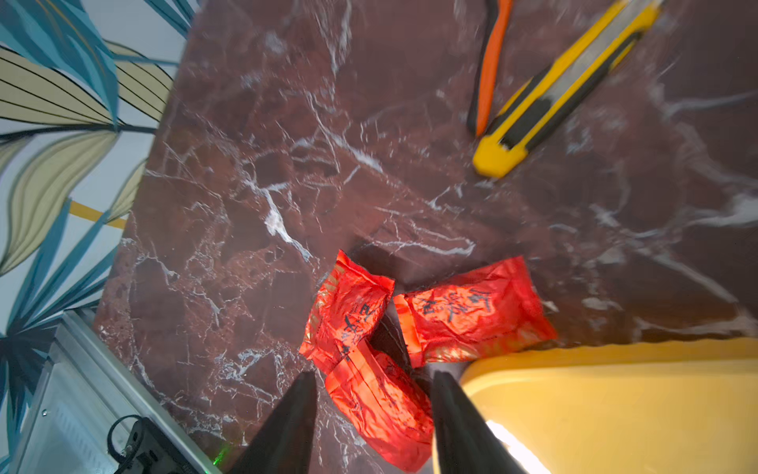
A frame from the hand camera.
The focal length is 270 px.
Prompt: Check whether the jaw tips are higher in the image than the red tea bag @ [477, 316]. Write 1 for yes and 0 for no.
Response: 0.

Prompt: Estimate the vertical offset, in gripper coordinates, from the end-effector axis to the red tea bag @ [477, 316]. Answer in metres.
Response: The up/down move of the end effector in its own frame that lines it up with the red tea bag @ [477, 316] is 0.041 m down.

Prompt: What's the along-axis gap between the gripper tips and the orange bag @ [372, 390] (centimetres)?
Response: Looks like 6.7 cm.

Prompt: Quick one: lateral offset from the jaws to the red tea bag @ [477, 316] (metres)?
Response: Best guess: 0.071 m to the right.

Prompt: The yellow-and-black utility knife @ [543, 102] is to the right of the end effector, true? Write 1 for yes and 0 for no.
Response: 1

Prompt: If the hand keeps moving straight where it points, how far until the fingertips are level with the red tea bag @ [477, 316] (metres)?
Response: 0.077 m or so.

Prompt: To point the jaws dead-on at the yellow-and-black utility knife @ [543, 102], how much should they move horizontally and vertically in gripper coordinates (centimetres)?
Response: Move the gripper 11.6 cm to the right and 8.1 cm up.

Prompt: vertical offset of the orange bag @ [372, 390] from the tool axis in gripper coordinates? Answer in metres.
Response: In the gripper frame, the vertical correction needed to align with the orange bag @ [372, 390] is 0.100 m down.

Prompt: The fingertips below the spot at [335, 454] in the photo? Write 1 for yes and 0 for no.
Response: 0.

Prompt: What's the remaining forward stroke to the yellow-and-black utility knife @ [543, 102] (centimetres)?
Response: Approx. 14.0 cm.

